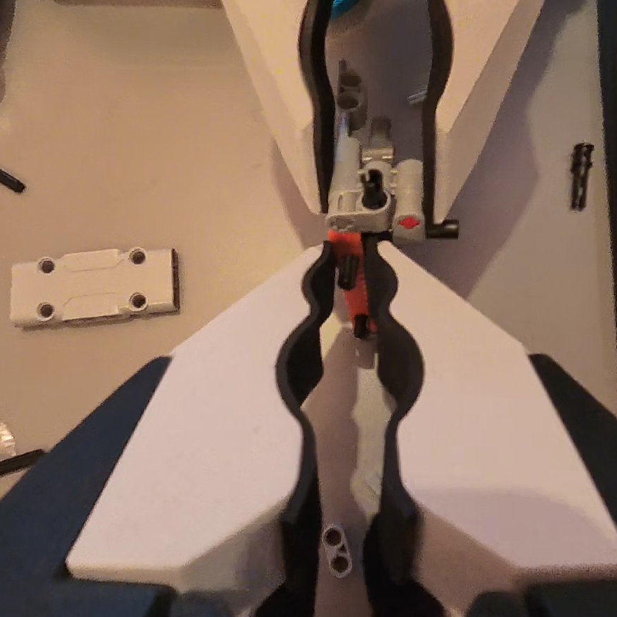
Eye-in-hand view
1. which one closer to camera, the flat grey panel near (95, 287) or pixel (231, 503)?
pixel (231, 503)
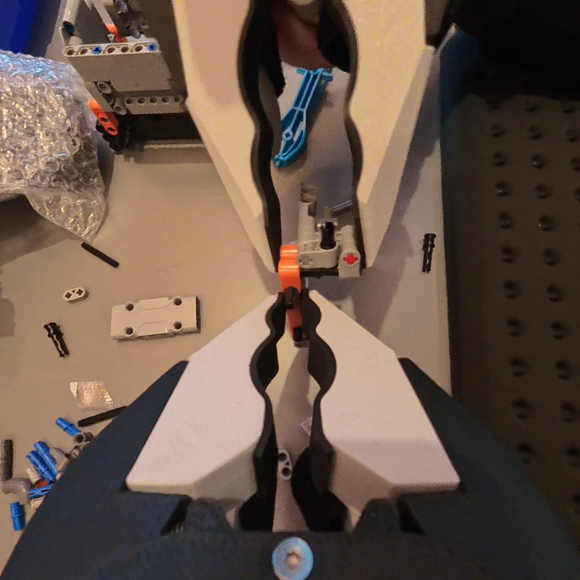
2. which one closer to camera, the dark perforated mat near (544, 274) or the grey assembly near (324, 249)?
the grey assembly
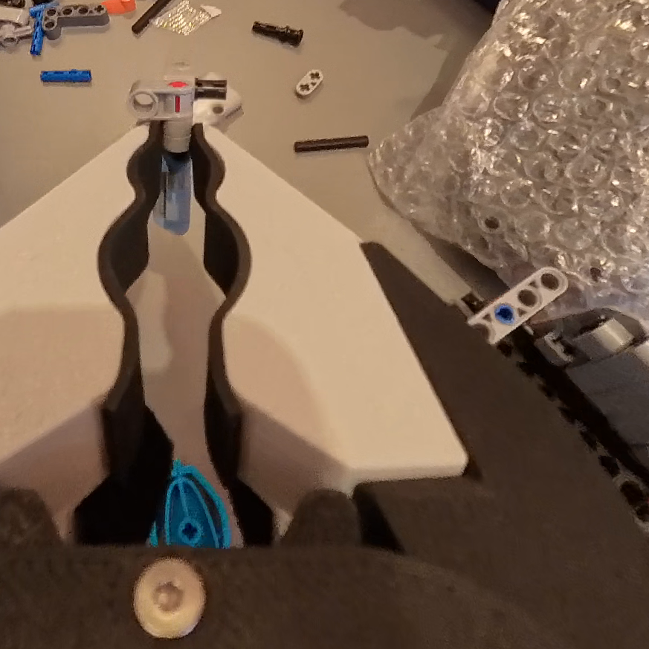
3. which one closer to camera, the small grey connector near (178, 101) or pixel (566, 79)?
the small grey connector near (178, 101)
